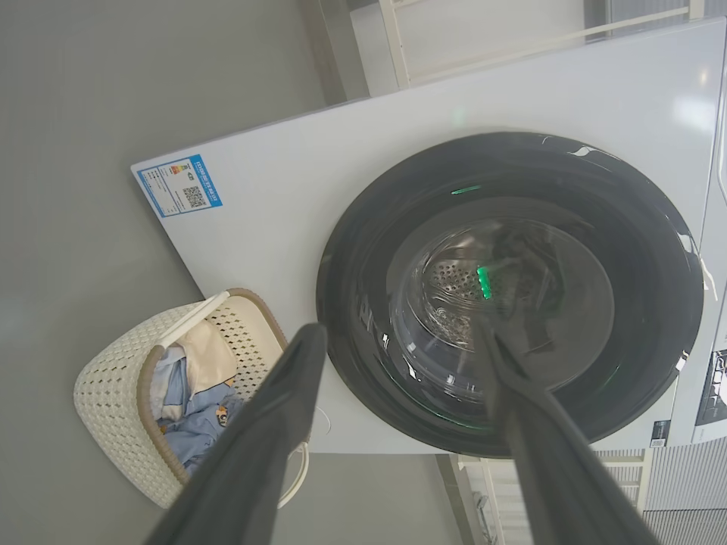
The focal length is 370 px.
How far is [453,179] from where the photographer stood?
0.382 metres

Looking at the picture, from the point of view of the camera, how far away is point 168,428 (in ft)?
1.622

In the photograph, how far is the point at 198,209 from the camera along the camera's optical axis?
0.519 m

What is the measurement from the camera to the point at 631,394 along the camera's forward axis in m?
0.438

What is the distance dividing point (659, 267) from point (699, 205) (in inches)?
3.05

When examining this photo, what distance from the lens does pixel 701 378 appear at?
1.440 feet

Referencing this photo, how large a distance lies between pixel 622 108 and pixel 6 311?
628 millimetres

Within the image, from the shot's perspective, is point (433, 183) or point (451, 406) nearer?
point (433, 183)

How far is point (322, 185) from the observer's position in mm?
452

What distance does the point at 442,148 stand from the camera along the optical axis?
37.1 cm

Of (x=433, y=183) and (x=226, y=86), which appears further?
(x=226, y=86)

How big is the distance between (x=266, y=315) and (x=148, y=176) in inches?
9.45

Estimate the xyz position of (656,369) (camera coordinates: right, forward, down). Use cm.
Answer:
(35.4, 41.2, 11.9)

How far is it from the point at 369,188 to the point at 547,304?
0.284 metres

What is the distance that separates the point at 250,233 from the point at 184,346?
0.537 feet

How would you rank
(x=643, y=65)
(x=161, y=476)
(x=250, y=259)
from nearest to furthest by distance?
(x=643, y=65), (x=161, y=476), (x=250, y=259)

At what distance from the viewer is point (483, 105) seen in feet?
1.180

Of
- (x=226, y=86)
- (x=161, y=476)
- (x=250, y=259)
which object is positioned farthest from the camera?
(x=226, y=86)

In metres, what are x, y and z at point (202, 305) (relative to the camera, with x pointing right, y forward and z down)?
(-0.185, 0.457, 0.038)

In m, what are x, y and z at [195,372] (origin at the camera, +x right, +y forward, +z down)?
(-0.216, 0.512, 0.129)

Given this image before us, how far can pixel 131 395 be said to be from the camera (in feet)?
1.255

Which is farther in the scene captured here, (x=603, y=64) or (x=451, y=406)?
(x=451, y=406)

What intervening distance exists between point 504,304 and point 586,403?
0.564 ft
